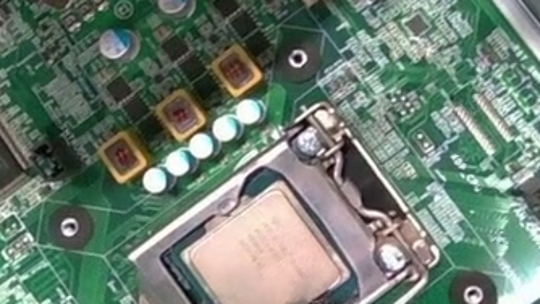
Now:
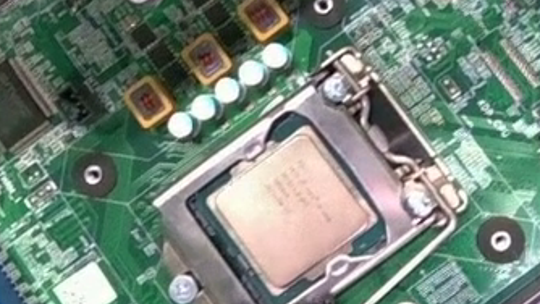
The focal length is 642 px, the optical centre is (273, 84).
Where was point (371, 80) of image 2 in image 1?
[344, 135]
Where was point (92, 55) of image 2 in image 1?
[69, 108]
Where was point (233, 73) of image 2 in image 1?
[208, 128]
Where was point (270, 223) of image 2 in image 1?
[244, 277]
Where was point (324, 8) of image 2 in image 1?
[298, 62]
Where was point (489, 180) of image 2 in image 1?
[461, 234]
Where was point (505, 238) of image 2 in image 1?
[477, 292]
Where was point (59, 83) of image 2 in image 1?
[35, 135]
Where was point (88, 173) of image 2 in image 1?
[64, 226]
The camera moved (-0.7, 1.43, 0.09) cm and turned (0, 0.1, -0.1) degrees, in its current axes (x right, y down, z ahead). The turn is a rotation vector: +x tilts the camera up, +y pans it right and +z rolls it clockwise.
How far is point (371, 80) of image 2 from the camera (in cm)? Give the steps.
In image 1: (344, 135)
Lens distortion: small
With the camera's turn undone = (344, 135) rotated by (0, -0.1, 0.1) degrees = (343, 135)
Parallax in y = 135 - 80 = 55 px
Pixels from centre = 135 - 84 = 51 px
Depth = (focal length · move down - pixels from centre · move ahead) / parallax = (642 · 1.43 - 51 · 0.09) / 55 = (918.06 - 4.59) / 55 = 913.47 / 55 = 16.6 cm
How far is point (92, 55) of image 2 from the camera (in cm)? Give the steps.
In image 1: (69, 108)
Lens distortion: small
With the camera's turn undone = (69, 108) rotated by (0, -0.1, 0.1) degrees = (68, 108)
Parallax in y = 108 - 55 = 53 px
Pixels from centre = 108 - 84 = 24 px
Depth = (focal length · move down - pixels from centre · move ahead) / parallax = (642 · 1.43 - 24 · 0.09) / 53 = (918.06 - 2.16) / 53 = 915.9 / 53 = 17.3 cm
